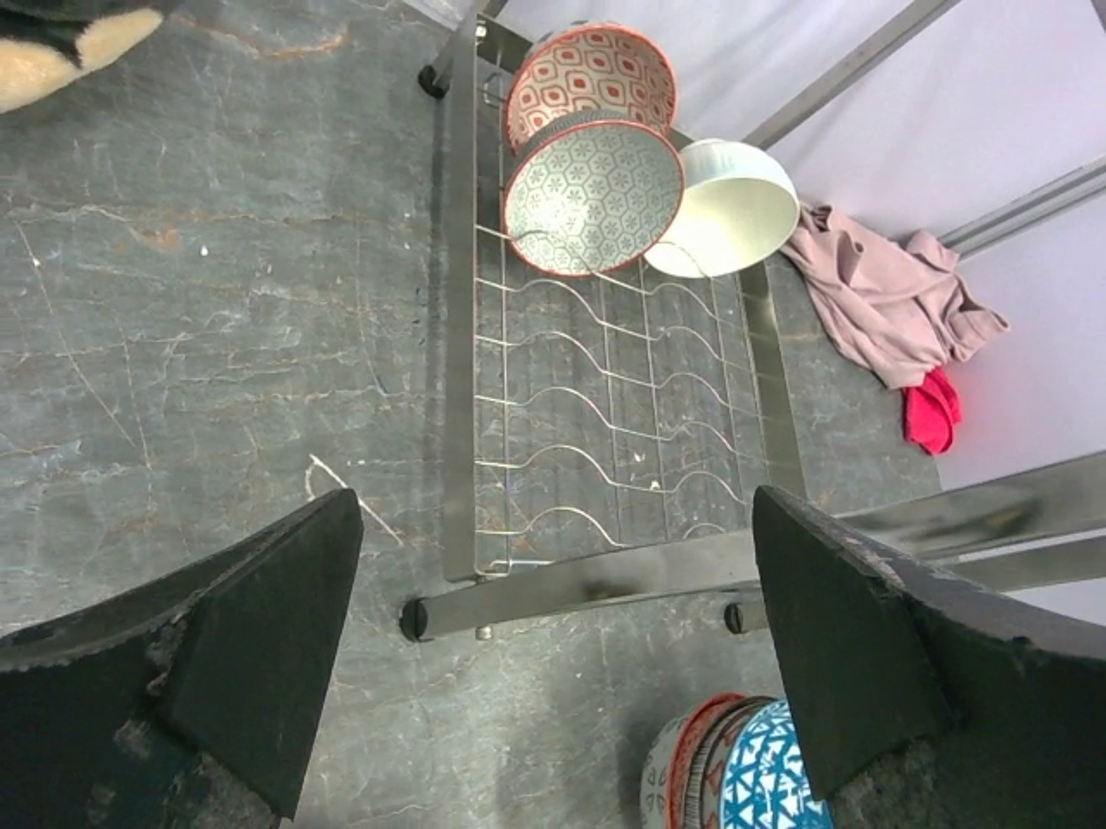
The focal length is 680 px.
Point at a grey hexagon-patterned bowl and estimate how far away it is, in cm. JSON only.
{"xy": [593, 197], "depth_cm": 46.9}
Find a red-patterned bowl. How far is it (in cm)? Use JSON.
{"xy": [593, 64], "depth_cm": 47.0}
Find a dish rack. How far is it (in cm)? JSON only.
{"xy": [619, 410], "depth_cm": 50.9}
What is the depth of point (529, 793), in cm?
36.7
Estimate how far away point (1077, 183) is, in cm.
77.6
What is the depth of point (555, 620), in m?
0.41
